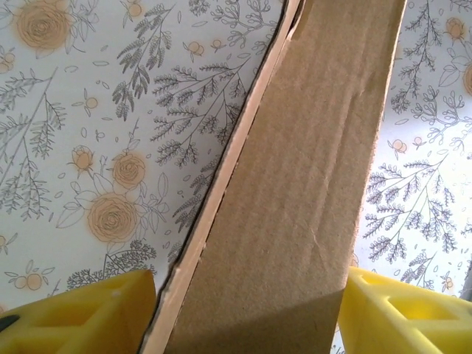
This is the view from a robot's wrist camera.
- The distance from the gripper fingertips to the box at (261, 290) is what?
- About 2 centimetres
